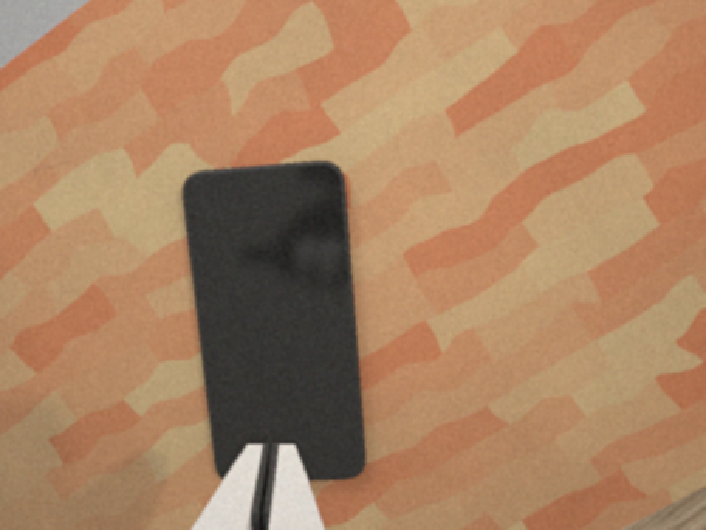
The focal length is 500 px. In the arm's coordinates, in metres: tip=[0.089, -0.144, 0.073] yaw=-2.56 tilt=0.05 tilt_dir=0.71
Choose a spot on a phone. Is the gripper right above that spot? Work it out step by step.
Phone: at (277, 313)
Going straight down, the gripper lands at: (301, 327)
Gap right in the picture ≈ -0.011 m
Gap up in the picture ≈ 0.006 m
Picture right, in the arm's axes = (cos(yaw), sin(yaw)) = (cos(-2.56), sin(-2.56)) = (-0.836, -0.549)
Picture up, in the arm's axes = (-sin(yaw), cos(yaw)) = (0.549, -0.836)
Move = gap right * picture right + gap up * picture up = -0.011 * (-0.836, -0.549) + 0.006 * (0.549, -0.836) = (0.012, 0.001) m
New position = tip + move = (0.089, -0.144) + (0.012, 0.001) = (0.101, -0.143) m
Length of the move = sqrt(0.012^2 + 0.001^2) = 0.012 m
Lined up (within 0.02 m)? 0.012 < 0.02, so yes
